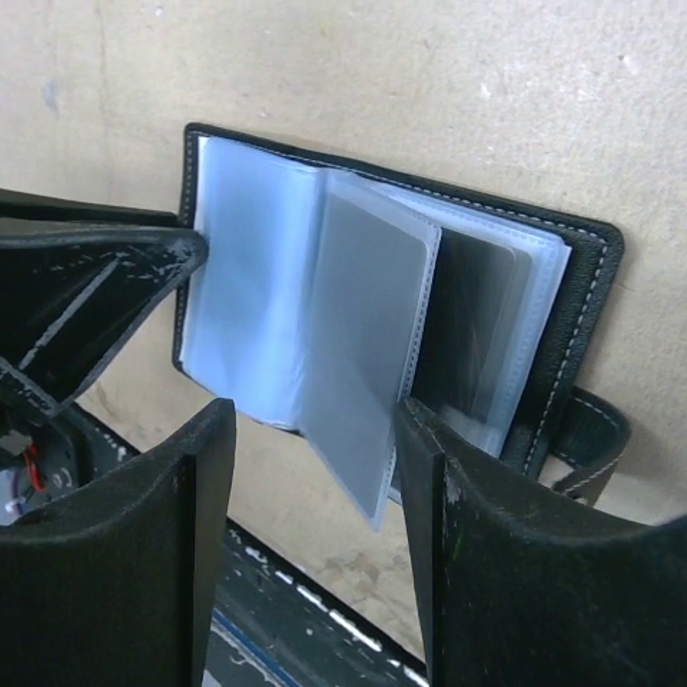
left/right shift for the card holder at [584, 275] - 6 centimeters right.
